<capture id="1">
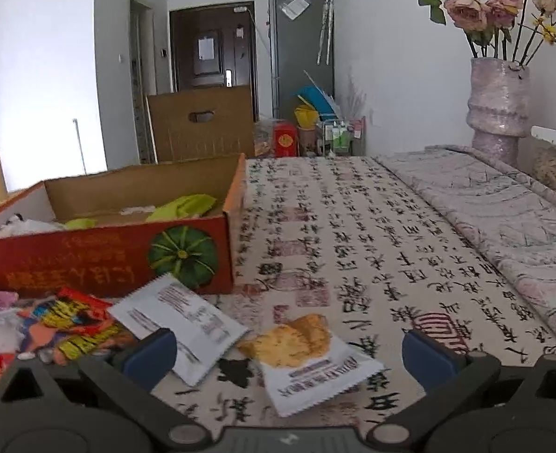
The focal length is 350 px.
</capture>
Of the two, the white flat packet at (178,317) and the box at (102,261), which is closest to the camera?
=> the white flat packet
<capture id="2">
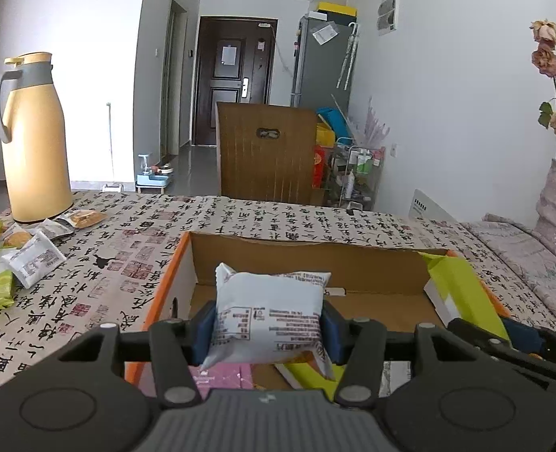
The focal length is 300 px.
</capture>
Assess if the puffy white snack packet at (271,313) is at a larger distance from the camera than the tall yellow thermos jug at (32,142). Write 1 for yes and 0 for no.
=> 0
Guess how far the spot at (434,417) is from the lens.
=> 0.046 m
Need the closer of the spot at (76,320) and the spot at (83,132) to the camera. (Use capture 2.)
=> the spot at (76,320)
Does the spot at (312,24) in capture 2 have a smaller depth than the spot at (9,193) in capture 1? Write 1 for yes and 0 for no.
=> 0
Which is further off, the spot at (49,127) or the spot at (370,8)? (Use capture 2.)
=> the spot at (370,8)
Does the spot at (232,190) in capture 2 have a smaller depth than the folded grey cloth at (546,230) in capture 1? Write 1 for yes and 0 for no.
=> 0
